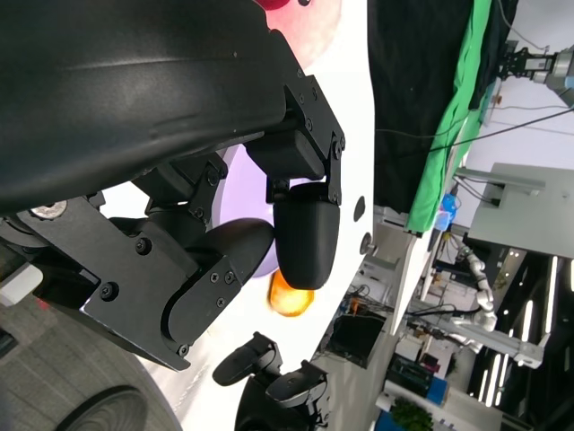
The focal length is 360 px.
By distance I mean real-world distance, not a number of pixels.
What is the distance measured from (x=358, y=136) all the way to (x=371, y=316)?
2031 millimetres

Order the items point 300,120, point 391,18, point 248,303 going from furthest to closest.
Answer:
point 391,18
point 248,303
point 300,120

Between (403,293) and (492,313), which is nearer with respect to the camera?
(403,293)

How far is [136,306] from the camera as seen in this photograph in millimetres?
83

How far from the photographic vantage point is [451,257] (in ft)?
8.12

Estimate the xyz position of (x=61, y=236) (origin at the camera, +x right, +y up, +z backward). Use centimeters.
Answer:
(-4.5, -0.4, -6.9)

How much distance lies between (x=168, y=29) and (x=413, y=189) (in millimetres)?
1036

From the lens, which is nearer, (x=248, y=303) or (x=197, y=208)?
(x=197, y=208)

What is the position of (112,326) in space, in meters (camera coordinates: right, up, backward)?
(-0.040, -0.025, -0.079)

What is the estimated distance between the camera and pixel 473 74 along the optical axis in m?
0.94

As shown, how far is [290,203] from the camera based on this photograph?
0.13 m

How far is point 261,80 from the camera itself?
0.09m

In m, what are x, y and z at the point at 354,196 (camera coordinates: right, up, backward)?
(0.125, 0.038, -0.708)

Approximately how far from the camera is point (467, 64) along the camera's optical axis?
0.83m

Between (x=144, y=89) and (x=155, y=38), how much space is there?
0.01 metres

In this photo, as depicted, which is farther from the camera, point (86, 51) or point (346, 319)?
point (346, 319)

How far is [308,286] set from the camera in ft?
0.45

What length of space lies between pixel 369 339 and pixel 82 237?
8.251 ft

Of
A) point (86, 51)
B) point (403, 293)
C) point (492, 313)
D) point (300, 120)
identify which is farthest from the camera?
point (492, 313)

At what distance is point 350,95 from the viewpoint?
559mm

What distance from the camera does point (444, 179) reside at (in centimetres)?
104.4

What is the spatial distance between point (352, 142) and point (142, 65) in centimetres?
58.2

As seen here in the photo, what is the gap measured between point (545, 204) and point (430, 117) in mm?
790
